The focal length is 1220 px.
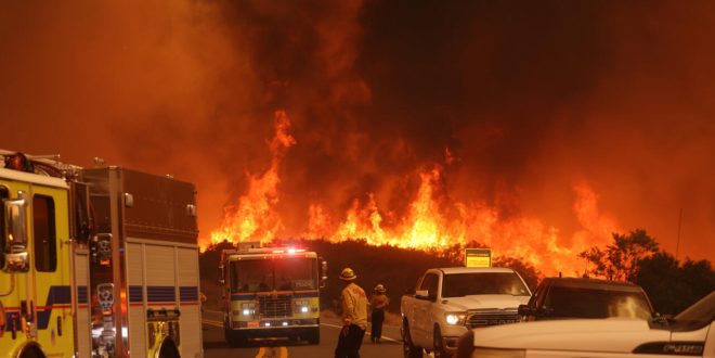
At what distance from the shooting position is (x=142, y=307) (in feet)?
45.4

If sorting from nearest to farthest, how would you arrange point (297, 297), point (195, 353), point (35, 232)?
point (35, 232) → point (195, 353) → point (297, 297)

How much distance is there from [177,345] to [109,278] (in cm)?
239

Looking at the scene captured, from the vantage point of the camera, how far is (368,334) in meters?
33.5

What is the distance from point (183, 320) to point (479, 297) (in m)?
7.44

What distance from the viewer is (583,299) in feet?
57.1

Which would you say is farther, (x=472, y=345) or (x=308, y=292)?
(x=308, y=292)

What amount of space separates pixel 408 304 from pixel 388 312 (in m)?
29.0

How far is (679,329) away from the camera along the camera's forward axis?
7793mm

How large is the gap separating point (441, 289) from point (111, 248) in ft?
33.0

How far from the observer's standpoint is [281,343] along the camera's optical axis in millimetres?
32031

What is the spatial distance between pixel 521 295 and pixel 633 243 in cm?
5361

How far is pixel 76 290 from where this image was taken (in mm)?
11500

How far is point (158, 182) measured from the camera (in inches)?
592

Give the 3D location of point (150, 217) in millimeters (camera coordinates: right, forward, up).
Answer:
(-2463, 14461, -457)

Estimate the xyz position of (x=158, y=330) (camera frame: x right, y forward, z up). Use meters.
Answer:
(-2.36, 14.48, -1.80)

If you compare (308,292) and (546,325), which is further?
(308,292)

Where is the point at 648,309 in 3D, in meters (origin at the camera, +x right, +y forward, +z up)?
(4.07, 17.06, -1.83)

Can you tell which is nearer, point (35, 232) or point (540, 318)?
point (35, 232)

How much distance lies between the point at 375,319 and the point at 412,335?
603cm

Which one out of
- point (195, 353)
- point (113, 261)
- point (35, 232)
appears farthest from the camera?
point (195, 353)

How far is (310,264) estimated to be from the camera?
31094 mm

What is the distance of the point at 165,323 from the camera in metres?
14.8
